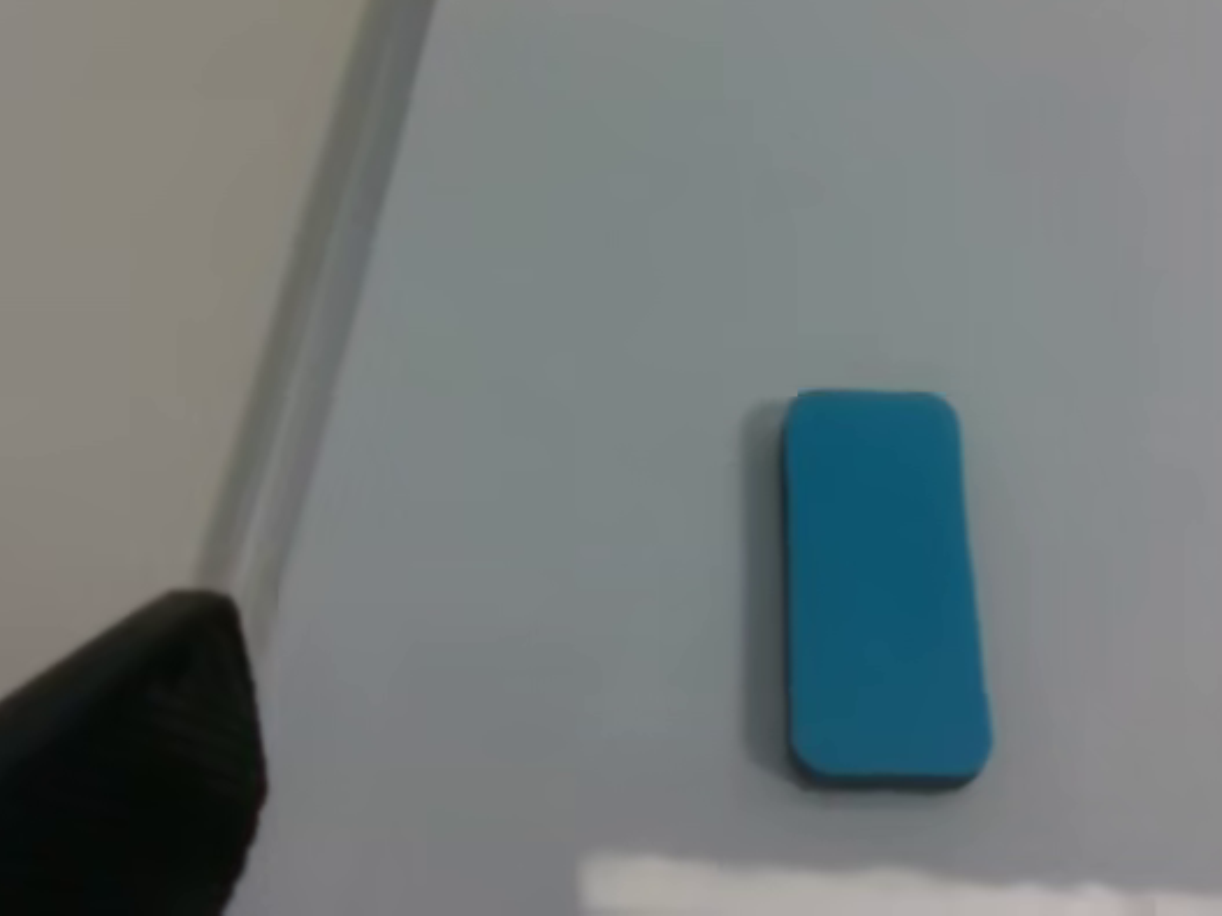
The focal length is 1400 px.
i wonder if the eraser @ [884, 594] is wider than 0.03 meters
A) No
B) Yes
B)
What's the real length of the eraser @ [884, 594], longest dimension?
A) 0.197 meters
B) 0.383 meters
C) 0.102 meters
C)
